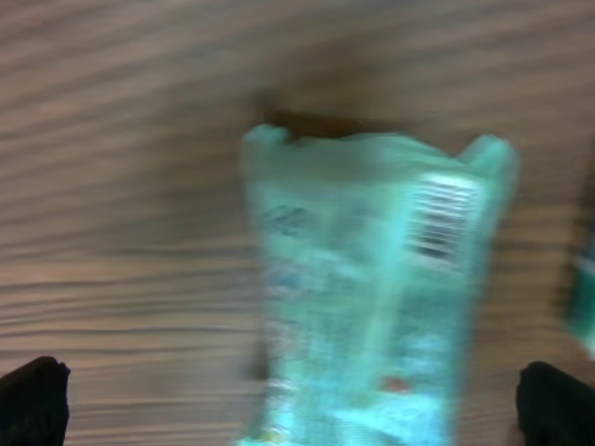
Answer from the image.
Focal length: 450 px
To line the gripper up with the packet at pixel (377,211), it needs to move 2.2 centimetres to the right.
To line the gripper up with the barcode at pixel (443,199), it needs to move 4.3 centimetres to the right.
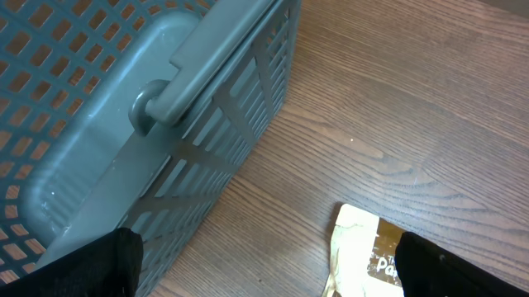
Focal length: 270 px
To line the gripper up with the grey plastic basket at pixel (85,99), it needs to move 25.1 centimetres to the left.
